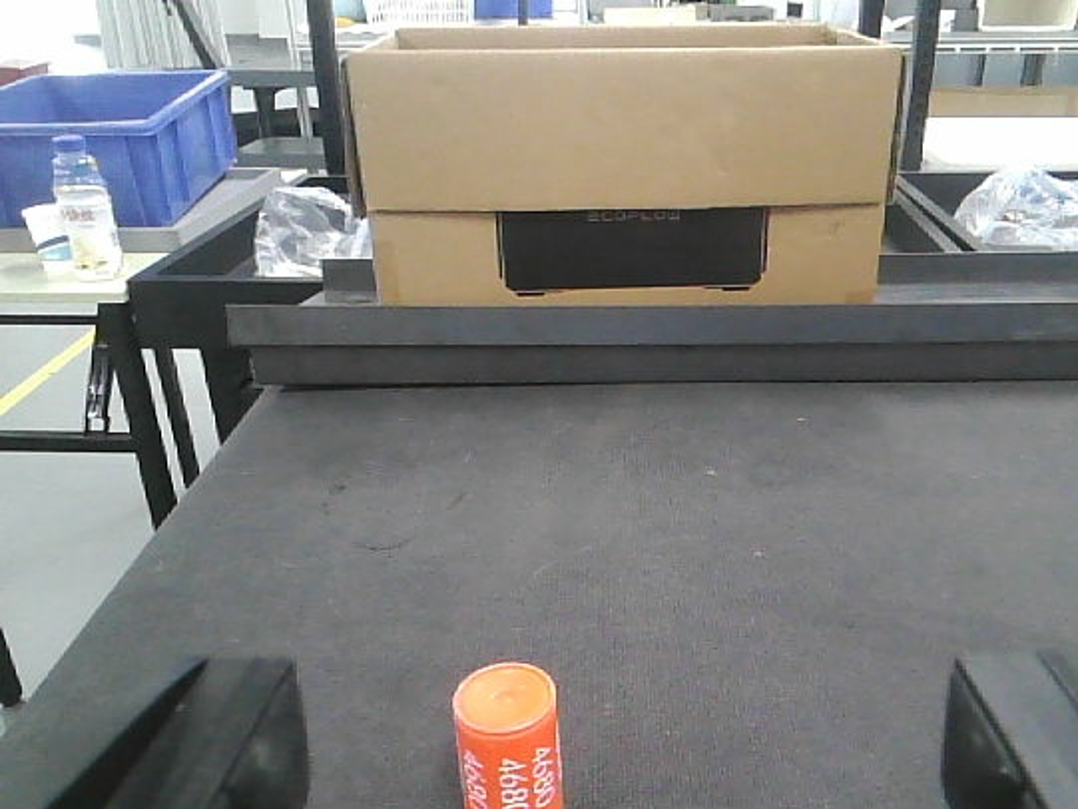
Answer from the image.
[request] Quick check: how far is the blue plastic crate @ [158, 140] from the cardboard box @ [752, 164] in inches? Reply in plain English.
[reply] The cardboard box @ [752, 164] lies at a distance from the blue plastic crate @ [158, 140] of about 37.9 inches.
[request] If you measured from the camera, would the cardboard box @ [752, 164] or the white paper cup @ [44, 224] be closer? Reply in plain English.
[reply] Comparing the cardboard box @ [752, 164] and the white paper cup @ [44, 224], the smaller distance from the camera belongs to the cardboard box.
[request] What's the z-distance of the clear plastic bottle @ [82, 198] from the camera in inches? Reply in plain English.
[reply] Along the camera's viewing axis, the clear plastic bottle @ [82, 198] is 49.1 inches out.
